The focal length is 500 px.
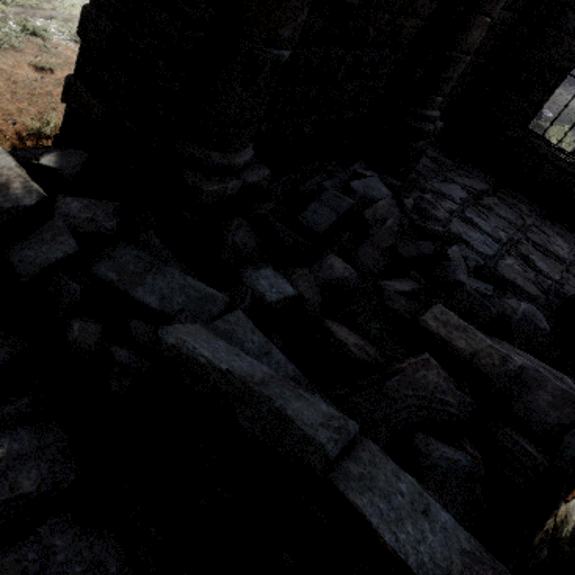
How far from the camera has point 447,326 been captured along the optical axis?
4.69m

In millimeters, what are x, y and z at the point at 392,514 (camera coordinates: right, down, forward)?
(436, 969, 2494)

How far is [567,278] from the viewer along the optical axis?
9231mm

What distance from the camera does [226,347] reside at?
9.81 feet

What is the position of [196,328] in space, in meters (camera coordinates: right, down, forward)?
(-0.56, 0.23, 3.08)

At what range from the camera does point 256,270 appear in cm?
456

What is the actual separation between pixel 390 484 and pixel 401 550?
0.27m

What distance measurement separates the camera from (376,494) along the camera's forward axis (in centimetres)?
253

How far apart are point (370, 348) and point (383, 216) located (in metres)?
2.51

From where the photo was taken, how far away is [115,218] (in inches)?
149

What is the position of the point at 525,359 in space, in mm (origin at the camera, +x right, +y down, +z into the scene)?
(2113, 596, 5063)

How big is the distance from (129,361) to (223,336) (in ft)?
2.05

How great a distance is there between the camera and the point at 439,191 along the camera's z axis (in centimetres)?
990

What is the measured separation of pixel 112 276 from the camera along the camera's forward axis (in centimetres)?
359

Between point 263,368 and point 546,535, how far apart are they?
78.8 inches

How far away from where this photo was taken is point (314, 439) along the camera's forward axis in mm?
2447
